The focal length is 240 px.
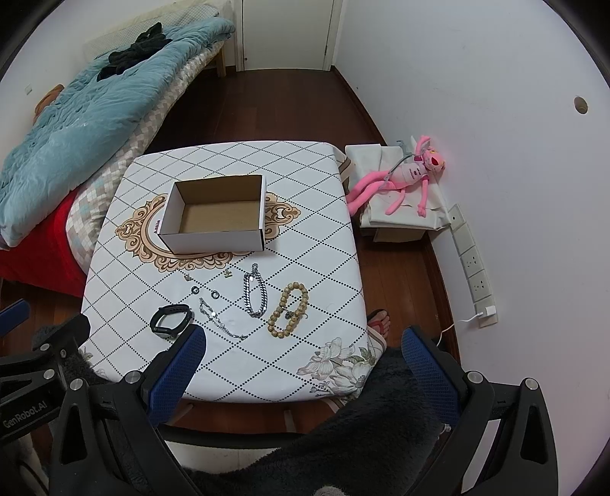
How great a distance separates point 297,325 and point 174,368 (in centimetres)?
29.3

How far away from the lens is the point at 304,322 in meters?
0.360

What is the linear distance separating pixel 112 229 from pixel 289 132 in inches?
44.18

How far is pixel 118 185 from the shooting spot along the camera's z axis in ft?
1.583

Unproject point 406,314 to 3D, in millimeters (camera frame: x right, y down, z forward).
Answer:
(395, 212, 821)

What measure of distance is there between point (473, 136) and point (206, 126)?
141.5 cm

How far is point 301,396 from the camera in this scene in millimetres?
313

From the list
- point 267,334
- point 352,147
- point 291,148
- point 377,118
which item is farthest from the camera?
point 377,118

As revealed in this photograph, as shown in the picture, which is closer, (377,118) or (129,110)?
(129,110)

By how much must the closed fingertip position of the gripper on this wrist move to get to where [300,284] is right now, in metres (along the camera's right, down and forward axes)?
(-0.006, 0.003, 0.253)

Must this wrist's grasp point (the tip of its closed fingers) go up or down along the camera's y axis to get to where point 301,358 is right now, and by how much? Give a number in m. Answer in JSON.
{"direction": "down", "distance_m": 0.114}

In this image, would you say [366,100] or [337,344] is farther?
[366,100]

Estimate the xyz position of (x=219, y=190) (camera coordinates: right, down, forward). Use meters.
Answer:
(-0.160, -0.131, 0.417)

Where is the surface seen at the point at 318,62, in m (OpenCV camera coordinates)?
(0.146, -1.904, 1.675)

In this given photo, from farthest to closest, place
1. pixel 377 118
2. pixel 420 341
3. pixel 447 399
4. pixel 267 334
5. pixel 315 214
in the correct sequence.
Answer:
pixel 377 118
pixel 315 214
pixel 267 334
pixel 420 341
pixel 447 399

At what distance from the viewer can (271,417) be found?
63.1cm

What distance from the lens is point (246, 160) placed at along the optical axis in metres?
0.501

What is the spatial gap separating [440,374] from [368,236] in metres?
0.919

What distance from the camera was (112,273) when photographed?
357mm

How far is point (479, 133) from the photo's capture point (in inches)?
19.60

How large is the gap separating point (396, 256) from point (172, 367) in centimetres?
95.6

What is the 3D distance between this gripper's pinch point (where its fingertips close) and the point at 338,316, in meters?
0.251

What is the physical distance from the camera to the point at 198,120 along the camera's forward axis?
1248 millimetres

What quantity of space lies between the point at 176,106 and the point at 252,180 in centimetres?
164.9

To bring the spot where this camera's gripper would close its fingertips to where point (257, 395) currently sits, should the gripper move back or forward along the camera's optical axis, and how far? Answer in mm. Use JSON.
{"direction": "forward", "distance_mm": 176}

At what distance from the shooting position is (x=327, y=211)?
0.455 meters

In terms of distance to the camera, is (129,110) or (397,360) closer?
(397,360)
